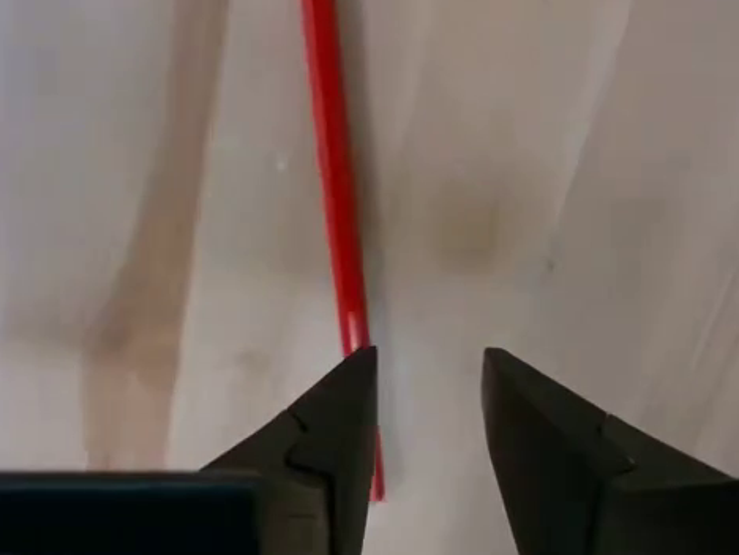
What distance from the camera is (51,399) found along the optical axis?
0.435ft

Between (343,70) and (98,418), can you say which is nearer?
(343,70)

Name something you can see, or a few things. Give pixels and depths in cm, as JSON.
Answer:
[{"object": "red pencil", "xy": [330, 169], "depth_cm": 11.8}]

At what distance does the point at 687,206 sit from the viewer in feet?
0.42

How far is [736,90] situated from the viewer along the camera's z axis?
12.0 cm

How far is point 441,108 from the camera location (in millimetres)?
117

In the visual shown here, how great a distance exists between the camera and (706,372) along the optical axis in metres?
0.14

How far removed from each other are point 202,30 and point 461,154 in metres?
0.06

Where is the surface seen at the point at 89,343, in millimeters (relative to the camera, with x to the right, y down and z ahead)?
(-69, 16, 129)

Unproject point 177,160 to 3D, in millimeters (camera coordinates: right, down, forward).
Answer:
(-43, -26, 117)

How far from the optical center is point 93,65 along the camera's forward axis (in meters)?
0.11

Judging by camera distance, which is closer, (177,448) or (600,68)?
(600,68)

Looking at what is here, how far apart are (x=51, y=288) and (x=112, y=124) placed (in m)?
0.04

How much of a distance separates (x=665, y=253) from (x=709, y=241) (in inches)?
0.50

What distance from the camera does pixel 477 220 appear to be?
126mm

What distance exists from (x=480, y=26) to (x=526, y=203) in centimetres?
4.2

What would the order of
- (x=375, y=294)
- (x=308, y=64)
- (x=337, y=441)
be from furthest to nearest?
1. (x=375, y=294)
2. (x=308, y=64)
3. (x=337, y=441)

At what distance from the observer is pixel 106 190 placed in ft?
0.39
